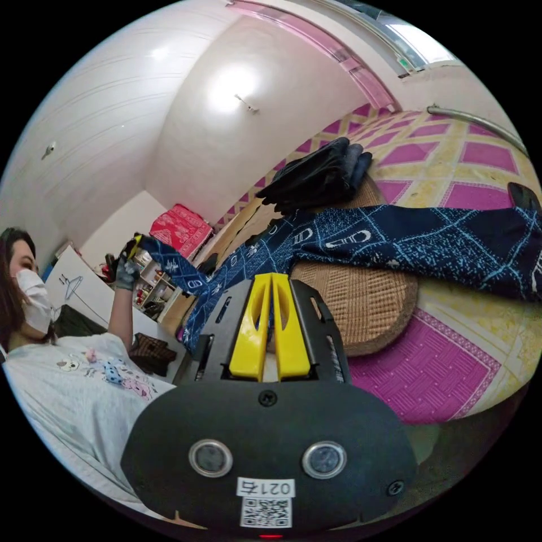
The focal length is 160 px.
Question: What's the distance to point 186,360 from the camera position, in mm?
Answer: Roughly 2424 millimeters from the viewpoint.

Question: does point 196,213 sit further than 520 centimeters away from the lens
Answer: No

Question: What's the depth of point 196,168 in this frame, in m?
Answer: It's about 2.159 meters away.

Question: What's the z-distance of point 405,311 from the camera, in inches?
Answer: That's 5.9 inches.

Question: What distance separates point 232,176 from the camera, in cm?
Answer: It's 219.6 centimeters away.

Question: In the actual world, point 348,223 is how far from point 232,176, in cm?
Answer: They're about 246.2 centimeters apart.

